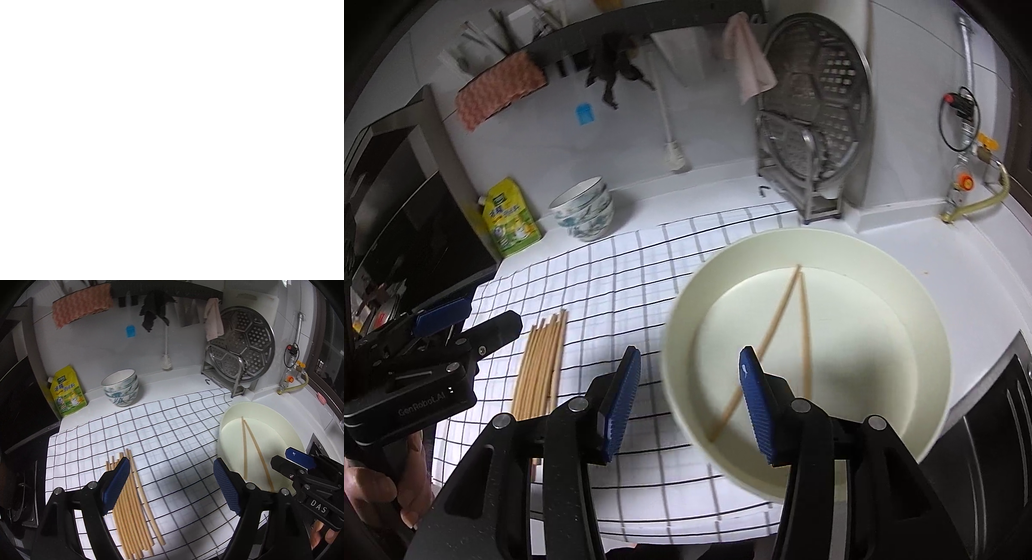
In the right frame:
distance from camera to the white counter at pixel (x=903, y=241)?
0.352 metres.
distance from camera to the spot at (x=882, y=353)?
0.226 metres.
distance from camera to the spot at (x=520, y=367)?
0.321 metres.
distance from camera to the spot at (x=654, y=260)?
0.417 metres.
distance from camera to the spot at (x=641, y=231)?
0.436 metres.
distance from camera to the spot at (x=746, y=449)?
0.202 metres.
